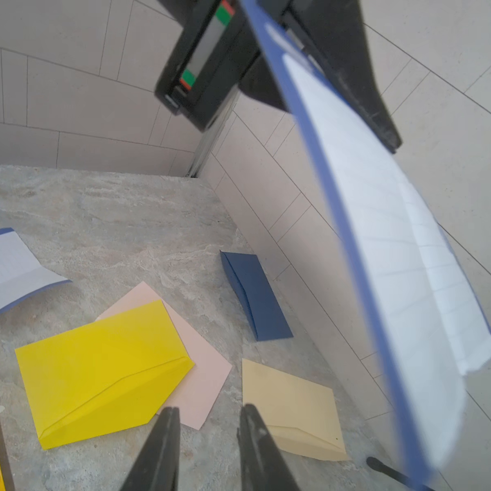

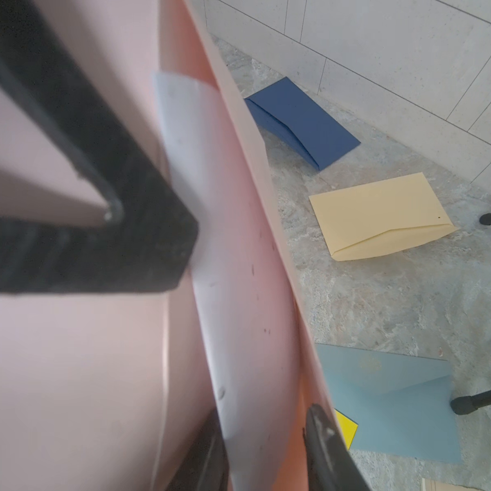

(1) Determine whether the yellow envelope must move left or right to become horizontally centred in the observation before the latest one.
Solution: Right
